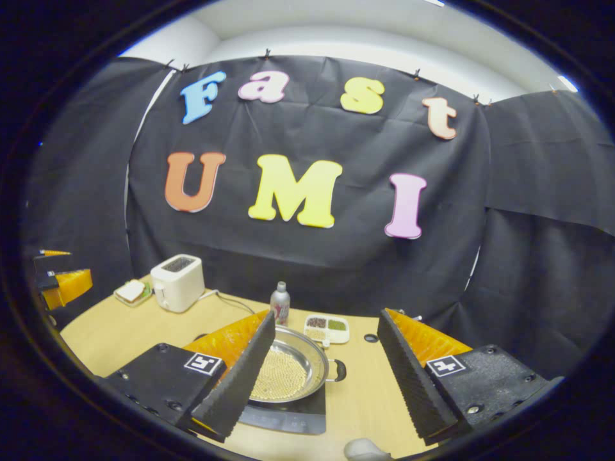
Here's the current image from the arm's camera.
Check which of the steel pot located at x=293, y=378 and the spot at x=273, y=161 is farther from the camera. the spot at x=273, y=161
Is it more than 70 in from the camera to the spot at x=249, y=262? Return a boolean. False
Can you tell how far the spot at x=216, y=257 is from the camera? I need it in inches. I'd say 33.5 in.
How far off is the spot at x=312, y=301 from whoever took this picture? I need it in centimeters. It's roughly 86.8 cm from the lens.
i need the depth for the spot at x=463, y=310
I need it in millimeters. 735 mm from the camera.
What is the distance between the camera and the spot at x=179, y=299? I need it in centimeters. I'd say 57.0 cm.
